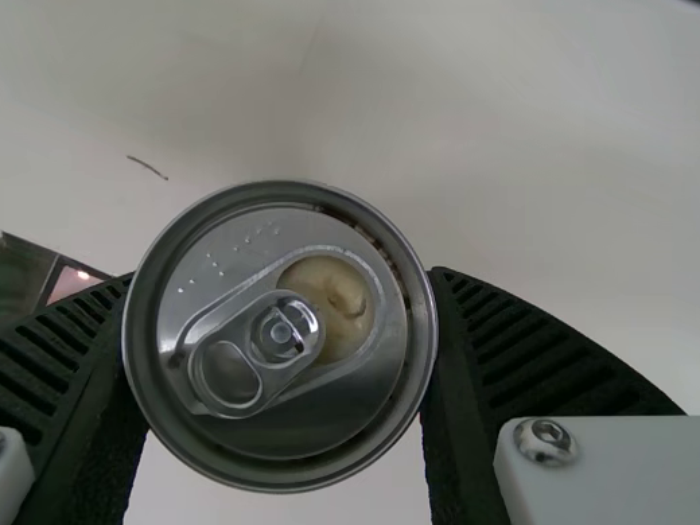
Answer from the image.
- more remote of the spot at (x=483, y=160) and the spot at (x=19, y=416): The spot at (x=483, y=160)
- the spot at (x=483, y=160) to the spot at (x=127, y=10) dist: 195 millimeters
- range the spot at (x=389, y=238) to the spot at (x=307, y=514): 193 millimeters
- camera range to the spot at (x=389, y=238): 96 millimeters
- lens-to-spot at (x=127, y=10) distance: 256 millimeters
- estimated 3D distance, the spot at (x=109, y=220) to the spot at (x=292, y=6): 141 millimeters
- range to the spot at (x=292, y=6): 265 millimeters
